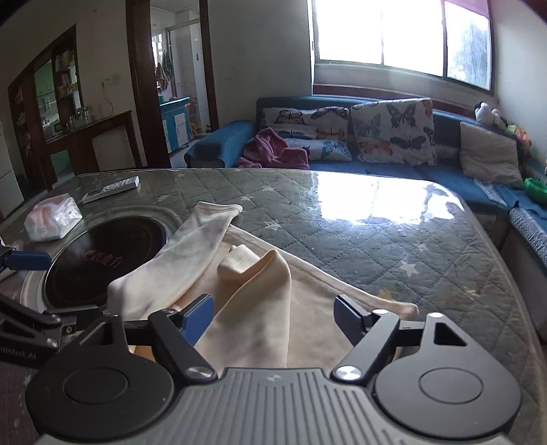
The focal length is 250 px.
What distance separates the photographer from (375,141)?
59.90 inches

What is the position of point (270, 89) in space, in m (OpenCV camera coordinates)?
(-0.028, -1.156, 1.724)

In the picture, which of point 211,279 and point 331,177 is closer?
point 211,279

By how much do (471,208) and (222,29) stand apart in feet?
7.04

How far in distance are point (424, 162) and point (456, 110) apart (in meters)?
0.88

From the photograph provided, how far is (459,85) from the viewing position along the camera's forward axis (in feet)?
5.55

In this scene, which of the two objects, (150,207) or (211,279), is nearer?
(211,279)

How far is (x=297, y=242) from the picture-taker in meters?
0.33

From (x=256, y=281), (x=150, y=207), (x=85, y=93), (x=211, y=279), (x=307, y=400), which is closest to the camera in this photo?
(x=307, y=400)

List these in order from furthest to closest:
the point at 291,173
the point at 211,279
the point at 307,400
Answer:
the point at 291,173, the point at 211,279, the point at 307,400

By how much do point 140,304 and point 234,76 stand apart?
2.01m

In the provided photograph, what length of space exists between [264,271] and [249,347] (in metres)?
0.07

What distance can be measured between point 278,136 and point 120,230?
51.03 inches

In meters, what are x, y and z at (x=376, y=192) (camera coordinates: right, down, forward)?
(0.192, -0.087, 0.443)

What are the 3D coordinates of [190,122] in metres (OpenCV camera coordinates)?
(-1.349, -1.891, 3.657)

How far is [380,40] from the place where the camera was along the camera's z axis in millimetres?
1785

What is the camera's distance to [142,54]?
170.6 cm

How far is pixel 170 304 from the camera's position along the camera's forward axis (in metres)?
0.23

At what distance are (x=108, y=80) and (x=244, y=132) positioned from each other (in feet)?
5.92

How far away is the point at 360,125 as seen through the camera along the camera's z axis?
60.17 inches

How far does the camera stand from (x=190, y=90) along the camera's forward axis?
3.66 m

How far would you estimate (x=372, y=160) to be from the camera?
149.2cm

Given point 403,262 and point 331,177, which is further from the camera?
point 331,177
